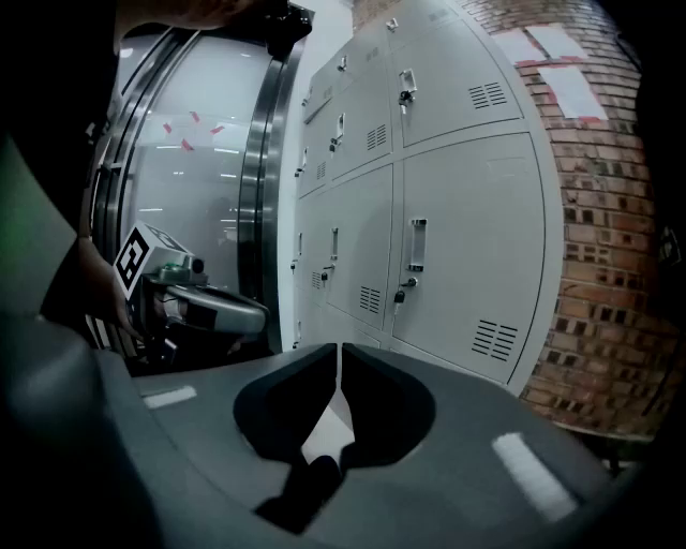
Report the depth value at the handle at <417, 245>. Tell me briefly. About 31.7 cm from the camera.
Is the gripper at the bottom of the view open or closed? Nearly closed
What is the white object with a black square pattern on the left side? It is a block with a printed fiducial marker on it.
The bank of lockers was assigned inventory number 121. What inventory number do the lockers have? 121
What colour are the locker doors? The locker doors are light grey.
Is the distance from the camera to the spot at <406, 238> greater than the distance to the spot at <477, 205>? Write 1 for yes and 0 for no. 1
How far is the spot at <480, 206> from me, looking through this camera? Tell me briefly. 21.4 cm from the camera.
